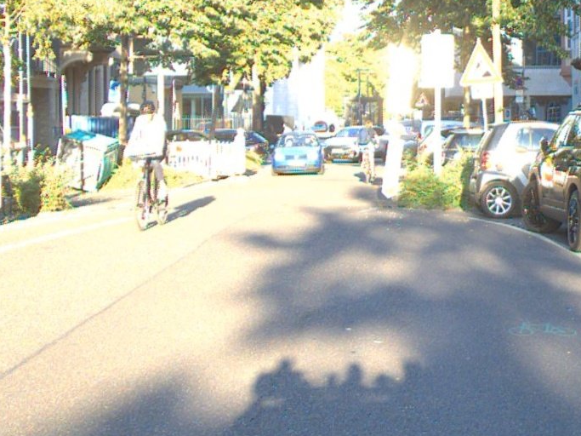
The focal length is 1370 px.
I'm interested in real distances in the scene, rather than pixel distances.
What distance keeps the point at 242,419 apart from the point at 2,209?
15860mm

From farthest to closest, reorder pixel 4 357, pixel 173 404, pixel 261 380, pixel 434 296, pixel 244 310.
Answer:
pixel 434 296 > pixel 244 310 > pixel 4 357 > pixel 261 380 > pixel 173 404

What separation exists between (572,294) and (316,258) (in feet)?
13.3

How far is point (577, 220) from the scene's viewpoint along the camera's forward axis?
54.1 feet

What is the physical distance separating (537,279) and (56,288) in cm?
470

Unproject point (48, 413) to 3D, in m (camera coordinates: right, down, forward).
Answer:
(-1.30, 1.00, 7.71)

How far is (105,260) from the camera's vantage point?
16480 millimetres

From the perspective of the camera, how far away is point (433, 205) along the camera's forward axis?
83.5ft

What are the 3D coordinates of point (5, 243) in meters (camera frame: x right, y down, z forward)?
(-3.96, 0.32, 19.93)

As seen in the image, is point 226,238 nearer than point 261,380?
No

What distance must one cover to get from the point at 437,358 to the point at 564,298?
3.41m

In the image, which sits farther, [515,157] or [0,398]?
[515,157]

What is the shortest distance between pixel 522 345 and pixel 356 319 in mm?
1853

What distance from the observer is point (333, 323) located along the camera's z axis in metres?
10.9

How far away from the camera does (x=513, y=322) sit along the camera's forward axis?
35.2ft

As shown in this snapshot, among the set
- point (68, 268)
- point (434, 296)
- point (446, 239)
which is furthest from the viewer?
point (446, 239)

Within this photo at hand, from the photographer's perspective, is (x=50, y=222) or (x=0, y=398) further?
(x=50, y=222)

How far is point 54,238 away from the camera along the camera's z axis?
20.3 m

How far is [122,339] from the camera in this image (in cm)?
1020

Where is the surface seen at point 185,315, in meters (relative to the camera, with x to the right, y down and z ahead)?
(-0.84, 0.75, 11.50)

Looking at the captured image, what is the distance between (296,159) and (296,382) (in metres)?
37.6

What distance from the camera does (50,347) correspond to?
9911mm

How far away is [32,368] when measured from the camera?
9.10 metres
